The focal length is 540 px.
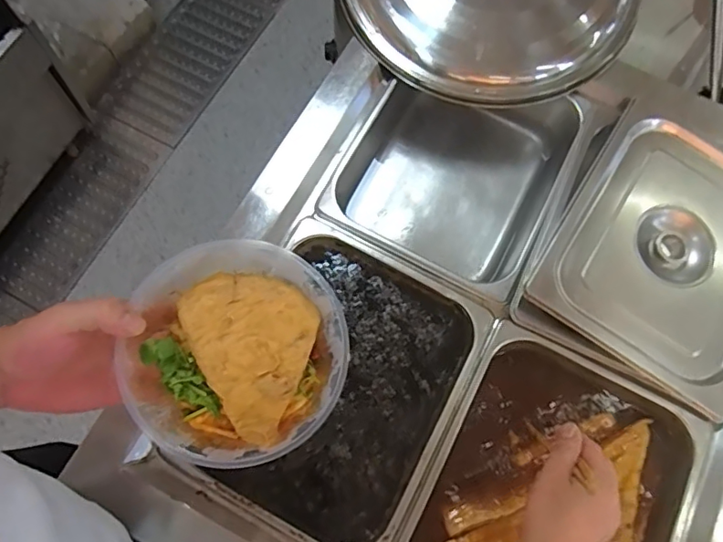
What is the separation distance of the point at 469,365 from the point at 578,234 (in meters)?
0.199

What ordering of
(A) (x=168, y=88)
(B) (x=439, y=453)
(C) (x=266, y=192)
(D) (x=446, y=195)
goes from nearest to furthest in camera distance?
(B) (x=439, y=453) < (C) (x=266, y=192) < (D) (x=446, y=195) < (A) (x=168, y=88)

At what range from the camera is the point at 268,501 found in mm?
567

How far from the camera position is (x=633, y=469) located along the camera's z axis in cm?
60.0

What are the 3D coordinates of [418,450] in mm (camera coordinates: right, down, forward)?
(62, 195, 591)

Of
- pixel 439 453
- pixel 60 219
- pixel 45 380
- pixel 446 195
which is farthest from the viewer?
pixel 60 219

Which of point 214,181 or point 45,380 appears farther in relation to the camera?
point 214,181

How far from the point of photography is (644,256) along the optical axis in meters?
0.660

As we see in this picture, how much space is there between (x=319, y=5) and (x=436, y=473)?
130.2 cm

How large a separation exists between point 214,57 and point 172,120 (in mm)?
216

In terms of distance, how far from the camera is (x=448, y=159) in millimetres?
782

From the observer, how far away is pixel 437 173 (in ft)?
2.535

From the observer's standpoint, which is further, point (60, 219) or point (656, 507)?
point (60, 219)

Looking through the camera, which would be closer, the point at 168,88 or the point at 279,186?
the point at 279,186

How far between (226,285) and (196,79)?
4.013 ft

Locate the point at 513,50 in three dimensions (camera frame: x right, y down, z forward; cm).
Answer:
(19.8, -28.7, 70.7)

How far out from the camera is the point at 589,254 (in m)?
0.634

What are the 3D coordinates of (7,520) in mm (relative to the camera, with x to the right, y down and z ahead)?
(-209, 148, 319)

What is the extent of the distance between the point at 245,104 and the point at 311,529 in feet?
3.813

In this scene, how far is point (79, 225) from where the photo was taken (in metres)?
1.324

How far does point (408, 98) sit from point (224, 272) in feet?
1.532

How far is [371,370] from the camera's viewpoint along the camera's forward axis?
61.9cm

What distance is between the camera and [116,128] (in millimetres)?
1377
